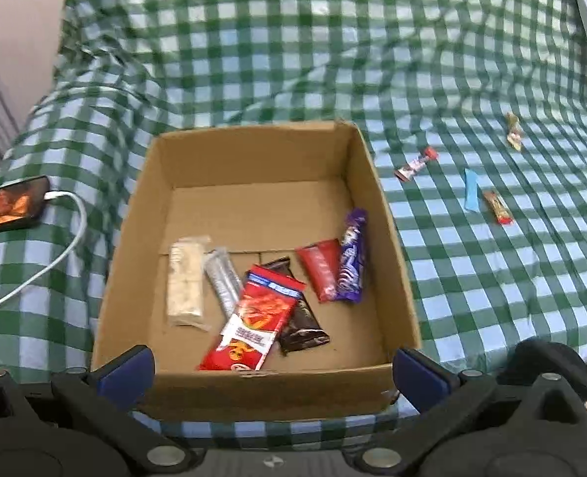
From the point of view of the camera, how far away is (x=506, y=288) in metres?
0.448

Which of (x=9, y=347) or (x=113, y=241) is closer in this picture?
(x=9, y=347)

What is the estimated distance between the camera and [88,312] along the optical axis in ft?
1.276

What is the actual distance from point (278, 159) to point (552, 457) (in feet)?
1.674

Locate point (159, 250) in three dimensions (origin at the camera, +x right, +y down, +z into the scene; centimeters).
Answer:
(-18.0, 1.5, 47.2)

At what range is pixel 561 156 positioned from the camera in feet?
2.108

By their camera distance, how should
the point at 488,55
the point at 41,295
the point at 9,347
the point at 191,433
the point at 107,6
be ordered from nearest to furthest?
the point at 9,347 → the point at 41,295 → the point at 191,433 → the point at 107,6 → the point at 488,55

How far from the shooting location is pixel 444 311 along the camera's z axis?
1.424 ft

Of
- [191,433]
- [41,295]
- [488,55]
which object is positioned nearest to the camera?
[41,295]

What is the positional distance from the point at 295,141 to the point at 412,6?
0.459 meters

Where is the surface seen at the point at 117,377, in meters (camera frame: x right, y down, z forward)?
(-0.055, 0.043, 0.099)

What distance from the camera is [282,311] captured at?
1.272 ft

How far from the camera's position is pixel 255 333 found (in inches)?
14.82

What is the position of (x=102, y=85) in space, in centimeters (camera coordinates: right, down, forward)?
(-35.6, -29.6, 58.2)

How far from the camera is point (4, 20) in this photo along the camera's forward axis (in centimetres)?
62.8

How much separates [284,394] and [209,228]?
0.904 feet

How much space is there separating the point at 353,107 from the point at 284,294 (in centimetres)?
45.7

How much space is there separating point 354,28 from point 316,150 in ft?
1.158

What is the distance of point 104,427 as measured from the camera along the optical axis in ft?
0.203

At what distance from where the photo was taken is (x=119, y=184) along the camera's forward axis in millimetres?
554

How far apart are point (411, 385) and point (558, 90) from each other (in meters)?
1.033

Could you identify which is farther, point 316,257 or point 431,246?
point 431,246

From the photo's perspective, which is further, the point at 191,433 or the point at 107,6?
the point at 107,6
